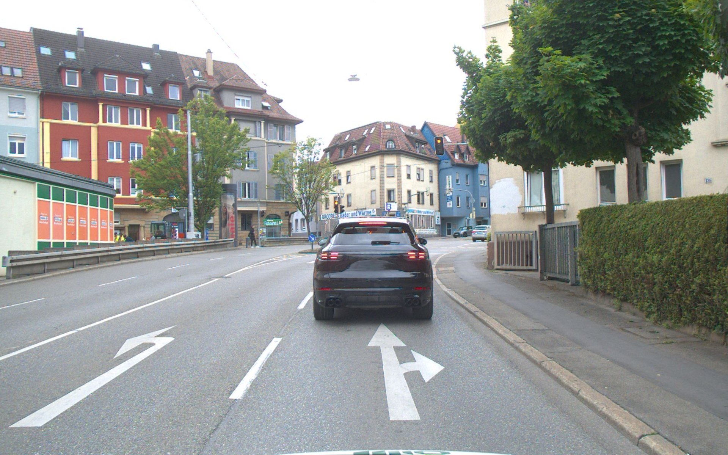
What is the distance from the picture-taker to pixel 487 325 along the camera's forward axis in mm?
9251

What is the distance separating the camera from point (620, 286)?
9525mm

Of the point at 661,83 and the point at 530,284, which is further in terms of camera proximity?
the point at 530,284

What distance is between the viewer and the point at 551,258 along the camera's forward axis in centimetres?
1369

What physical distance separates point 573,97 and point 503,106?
425 centimetres

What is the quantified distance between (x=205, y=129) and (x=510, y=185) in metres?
28.4

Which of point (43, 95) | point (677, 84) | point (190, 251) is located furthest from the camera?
point (43, 95)

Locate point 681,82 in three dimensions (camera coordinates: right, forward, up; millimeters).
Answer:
(4938, 9720, 2143)

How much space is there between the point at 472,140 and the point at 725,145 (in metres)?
6.79

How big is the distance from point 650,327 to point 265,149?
209 ft

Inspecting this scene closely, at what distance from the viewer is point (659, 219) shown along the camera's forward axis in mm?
8173

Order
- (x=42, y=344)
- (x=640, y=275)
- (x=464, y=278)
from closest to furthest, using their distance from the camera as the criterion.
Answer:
1. (x=42, y=344)
2. (x=640, y=275)
3. (x=464, y=278)

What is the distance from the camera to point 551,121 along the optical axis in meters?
9.52

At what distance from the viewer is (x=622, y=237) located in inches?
366

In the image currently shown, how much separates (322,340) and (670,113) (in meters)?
6.55

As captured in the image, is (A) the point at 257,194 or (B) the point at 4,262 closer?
(B) the point at 4,262

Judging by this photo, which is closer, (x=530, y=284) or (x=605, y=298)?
(x=605, y=298)

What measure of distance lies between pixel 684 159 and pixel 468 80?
21.3 ft

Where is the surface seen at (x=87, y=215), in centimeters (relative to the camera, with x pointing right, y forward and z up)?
(-1320, 2862, 38)

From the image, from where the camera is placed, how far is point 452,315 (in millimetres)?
10424

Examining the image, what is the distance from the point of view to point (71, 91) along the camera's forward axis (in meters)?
57.9

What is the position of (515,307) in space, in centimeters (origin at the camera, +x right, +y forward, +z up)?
(254, 1066, -139)

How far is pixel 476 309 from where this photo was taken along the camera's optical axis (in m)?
10.7
